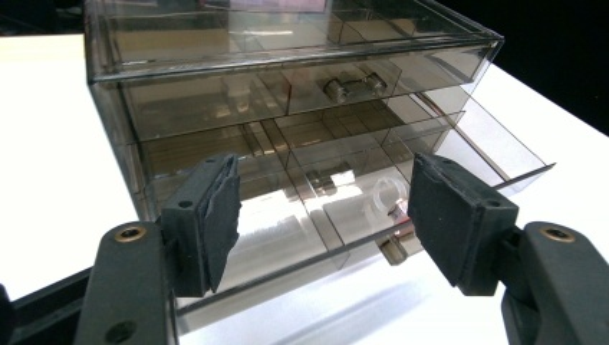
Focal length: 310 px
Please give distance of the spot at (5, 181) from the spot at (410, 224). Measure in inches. 9.5 in
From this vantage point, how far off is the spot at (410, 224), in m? 0.145 m
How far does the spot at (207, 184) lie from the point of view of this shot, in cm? 8.3 cm
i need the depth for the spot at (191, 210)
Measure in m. 0.071 m
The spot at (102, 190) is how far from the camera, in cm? 19.9 cm
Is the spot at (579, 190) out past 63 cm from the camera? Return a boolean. false
